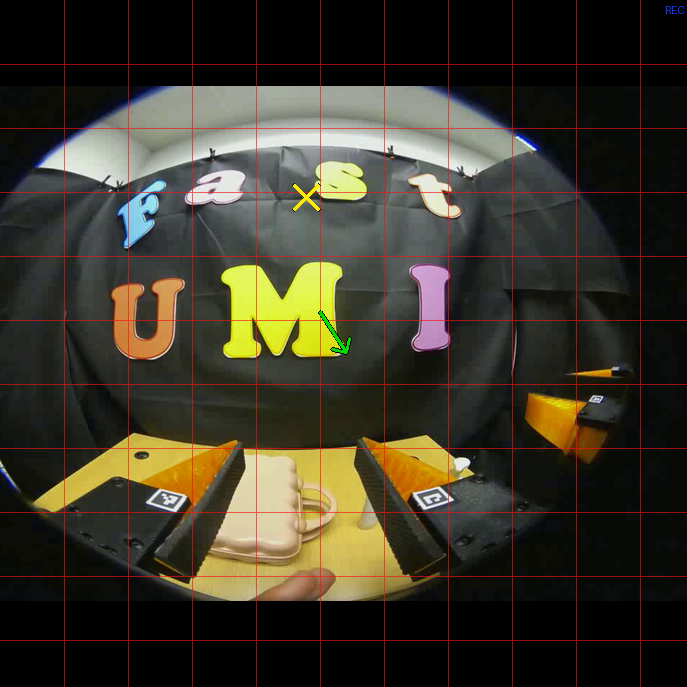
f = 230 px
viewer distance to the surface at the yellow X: 56.7 cm.
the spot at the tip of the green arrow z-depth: 60.3 cm.
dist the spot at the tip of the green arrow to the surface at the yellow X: 55.9 cm.
